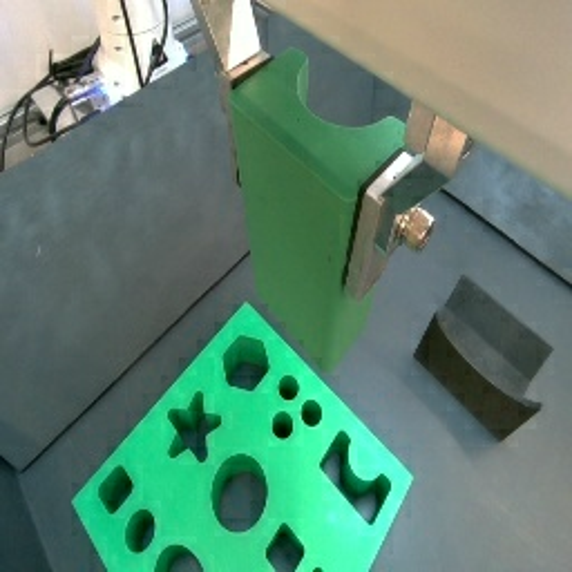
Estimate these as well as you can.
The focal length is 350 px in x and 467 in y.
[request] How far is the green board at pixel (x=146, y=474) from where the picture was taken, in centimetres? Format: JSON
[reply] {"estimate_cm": 33.2}
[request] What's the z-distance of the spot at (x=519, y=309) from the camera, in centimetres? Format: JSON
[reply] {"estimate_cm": 48.1}
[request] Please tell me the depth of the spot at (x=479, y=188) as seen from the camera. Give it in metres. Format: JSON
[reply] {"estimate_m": 0.542}
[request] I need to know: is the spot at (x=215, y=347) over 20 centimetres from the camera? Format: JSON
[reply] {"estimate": true}
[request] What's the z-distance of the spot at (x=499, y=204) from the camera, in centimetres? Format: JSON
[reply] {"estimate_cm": 52.8}
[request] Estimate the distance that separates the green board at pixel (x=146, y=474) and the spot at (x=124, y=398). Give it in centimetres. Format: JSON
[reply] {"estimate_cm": 11.0}
